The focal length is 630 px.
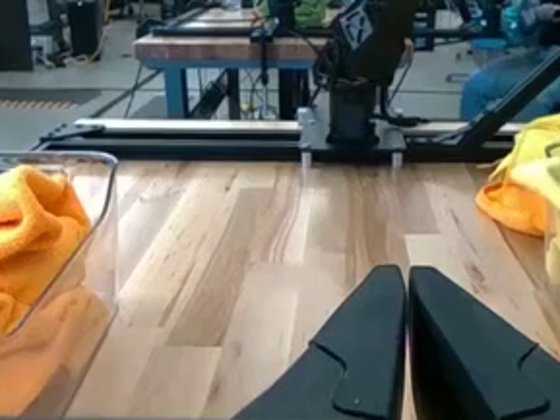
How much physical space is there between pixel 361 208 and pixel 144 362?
293 millimetres

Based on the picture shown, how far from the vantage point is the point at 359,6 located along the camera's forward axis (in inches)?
26.28

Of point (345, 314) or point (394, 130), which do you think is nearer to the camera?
point (345, 314)

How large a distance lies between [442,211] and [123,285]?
306mm

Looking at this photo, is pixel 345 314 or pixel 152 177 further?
pixel 152 177

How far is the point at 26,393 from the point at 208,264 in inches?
8.17

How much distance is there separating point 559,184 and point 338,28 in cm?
39.9

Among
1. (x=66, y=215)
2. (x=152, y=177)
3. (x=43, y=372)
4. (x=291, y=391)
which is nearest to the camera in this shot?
(x=291, y=391)

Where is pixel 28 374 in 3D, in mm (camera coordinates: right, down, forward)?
(-129, 85, 345)

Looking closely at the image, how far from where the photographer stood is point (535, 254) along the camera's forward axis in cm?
51.8

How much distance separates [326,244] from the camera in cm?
55.1

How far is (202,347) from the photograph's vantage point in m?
0.42

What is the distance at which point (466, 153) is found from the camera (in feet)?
2.44

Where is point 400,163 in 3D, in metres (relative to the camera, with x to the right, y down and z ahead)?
(0.145, -0.056, 0.739)

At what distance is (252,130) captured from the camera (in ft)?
2.72

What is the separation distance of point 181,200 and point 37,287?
0.30 metres

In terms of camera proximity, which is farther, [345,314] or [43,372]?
[43,372]

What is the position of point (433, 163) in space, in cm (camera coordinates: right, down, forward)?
(18.6, -5.6, 74.2)

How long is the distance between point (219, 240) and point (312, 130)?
0.26 metres

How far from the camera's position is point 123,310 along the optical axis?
0.47 meters

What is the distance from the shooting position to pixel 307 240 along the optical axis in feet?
1.84

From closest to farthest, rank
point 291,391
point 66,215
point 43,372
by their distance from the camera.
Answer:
point 291,391
point 43,372
point 66,215

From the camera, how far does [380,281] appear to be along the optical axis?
0.10m
